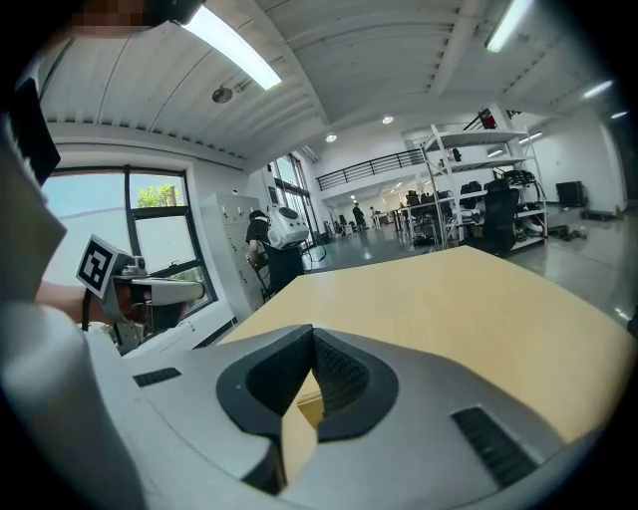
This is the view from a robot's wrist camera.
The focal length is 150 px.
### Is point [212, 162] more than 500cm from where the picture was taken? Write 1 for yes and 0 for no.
0

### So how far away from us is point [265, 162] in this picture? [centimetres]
247.5cm

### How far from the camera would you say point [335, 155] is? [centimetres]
430.5cm

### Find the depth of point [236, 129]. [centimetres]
169.0cm

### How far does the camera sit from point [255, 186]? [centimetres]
294.7cm

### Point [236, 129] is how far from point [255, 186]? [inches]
52.0in

